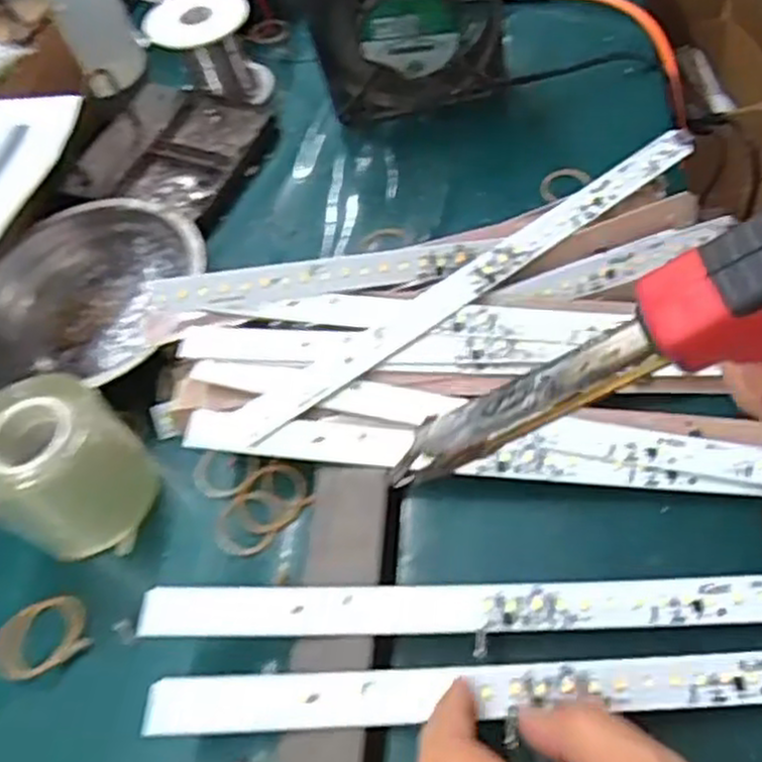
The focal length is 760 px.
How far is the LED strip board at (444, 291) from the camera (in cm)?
39.3
